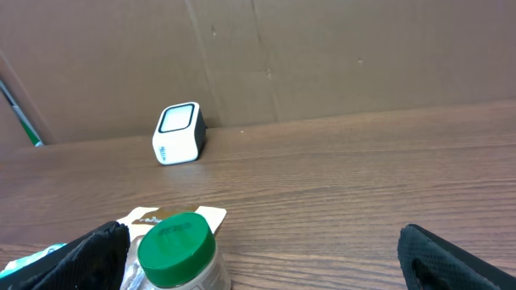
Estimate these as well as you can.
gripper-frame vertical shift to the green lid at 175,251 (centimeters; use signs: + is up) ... -10
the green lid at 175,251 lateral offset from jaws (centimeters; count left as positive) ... 7
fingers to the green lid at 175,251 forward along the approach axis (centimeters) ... 9
